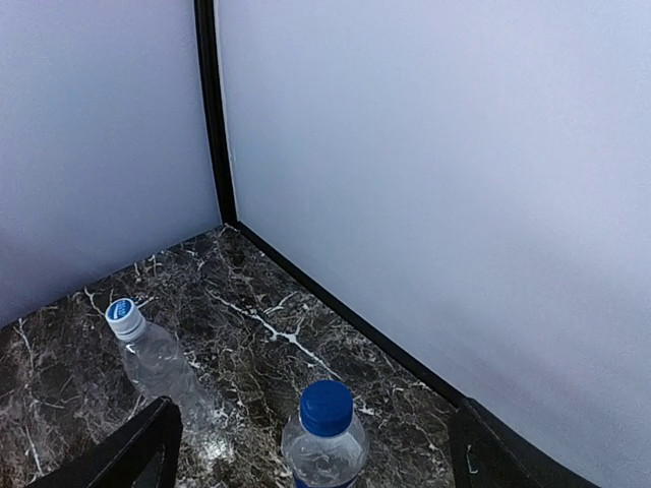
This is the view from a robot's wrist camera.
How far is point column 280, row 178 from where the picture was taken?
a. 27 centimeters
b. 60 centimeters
b
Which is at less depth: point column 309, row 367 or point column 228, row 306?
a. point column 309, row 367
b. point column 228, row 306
a
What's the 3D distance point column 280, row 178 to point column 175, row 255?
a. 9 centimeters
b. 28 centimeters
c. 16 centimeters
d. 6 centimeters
b
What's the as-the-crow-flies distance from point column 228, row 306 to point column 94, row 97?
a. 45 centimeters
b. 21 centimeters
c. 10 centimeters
a
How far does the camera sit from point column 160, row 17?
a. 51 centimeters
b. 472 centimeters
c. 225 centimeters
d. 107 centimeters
a
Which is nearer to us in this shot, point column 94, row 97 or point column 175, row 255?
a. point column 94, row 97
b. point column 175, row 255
a
